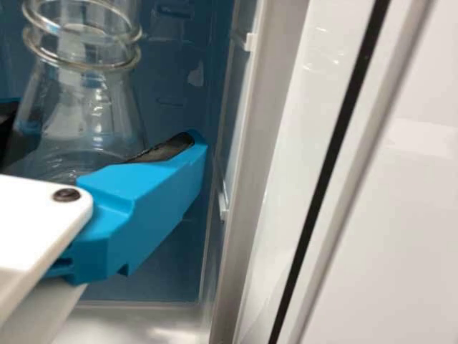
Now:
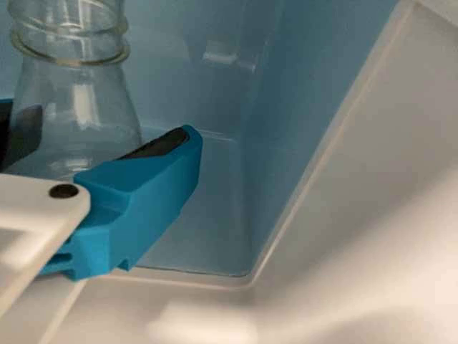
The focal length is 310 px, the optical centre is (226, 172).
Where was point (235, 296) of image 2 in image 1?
[190, 309]
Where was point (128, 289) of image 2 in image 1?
[124, 312]
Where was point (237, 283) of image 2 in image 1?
[191, 302]
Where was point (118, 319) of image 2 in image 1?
[119, 329]
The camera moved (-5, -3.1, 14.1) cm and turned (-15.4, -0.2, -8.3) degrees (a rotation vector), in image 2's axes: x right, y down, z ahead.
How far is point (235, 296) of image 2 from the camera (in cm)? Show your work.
Match in image 1: (190, 309)
Lens distortion: small
Corrected for the turn = (190, 309) rotated by (15.4, 0.2, 8.3) degrees = (181, 212)
Disparity in y = 212 − 296 = -84 px
Pixels from centre = 212 − 172 = 40 px
Depth = (focal length × move down − pixels from centre × move ahead) / disparity = (310 × (-3.1) − 40 × 14.1) / (-84) = (-961 − 564) / (-84) = -1525 / (-84) = 18.2 cm
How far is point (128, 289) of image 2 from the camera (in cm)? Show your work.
Match in image 1: (124, 312)
Lens distortion: small
Corrected for the turn = (124, 312) rotated by (15.4, 0.2, 8.3) degrees = (121, 206)
Disparity in y = 206 − 289 = -83 px
Pixels from centre = 206 − 172 = 34 px
Depth = (focal length × move down − pixels from centre × move ahead) / disparity = (310 × (-3.1) − 34 × 14.1) / (-83) = (-961 − 479.4) / (-83) = -1440.4 / (-83) = 17.4 cm
